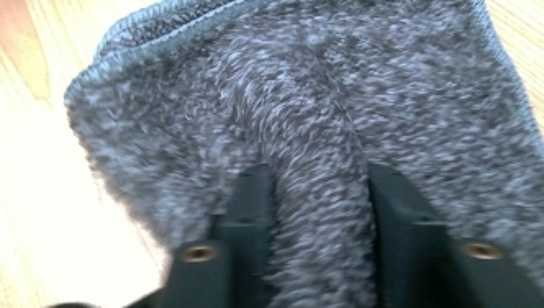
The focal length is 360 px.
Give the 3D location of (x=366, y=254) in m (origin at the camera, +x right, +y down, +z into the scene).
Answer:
(0.022, 0.024, 0.081)

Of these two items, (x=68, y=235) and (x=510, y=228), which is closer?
(x=510, y=228)

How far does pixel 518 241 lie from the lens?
8.7 centimetres

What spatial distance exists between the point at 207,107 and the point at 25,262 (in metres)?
0.074

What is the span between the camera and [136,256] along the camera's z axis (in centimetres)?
10.8

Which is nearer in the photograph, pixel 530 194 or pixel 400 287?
pixel 400 287

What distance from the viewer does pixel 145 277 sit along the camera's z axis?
105 millimetres

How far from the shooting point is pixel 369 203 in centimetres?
8.8

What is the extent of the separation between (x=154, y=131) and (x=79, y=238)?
0.042 metres

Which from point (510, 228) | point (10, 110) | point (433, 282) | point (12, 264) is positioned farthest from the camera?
point (10, 110)

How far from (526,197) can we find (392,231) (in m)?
0.049

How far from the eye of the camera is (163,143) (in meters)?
0.108

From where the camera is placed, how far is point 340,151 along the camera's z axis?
9.7cm

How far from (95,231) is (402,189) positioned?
0.094 m

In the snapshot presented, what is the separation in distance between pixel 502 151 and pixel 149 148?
103 millimetres

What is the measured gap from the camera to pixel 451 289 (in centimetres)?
6.1

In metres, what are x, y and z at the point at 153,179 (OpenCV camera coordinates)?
(-0.032, 0.007, 0.099)

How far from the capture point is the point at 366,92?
4.64 inches

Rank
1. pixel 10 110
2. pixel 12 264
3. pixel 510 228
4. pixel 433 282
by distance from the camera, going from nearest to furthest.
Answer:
pixel 433 282 < pixel 510 228 < pixel 12 264 < pixel 10 110

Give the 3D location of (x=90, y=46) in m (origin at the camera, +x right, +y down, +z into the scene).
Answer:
(-0.074, -0.044, 0.151)

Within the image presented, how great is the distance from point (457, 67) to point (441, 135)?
34mm

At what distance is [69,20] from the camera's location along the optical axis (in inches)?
6.23
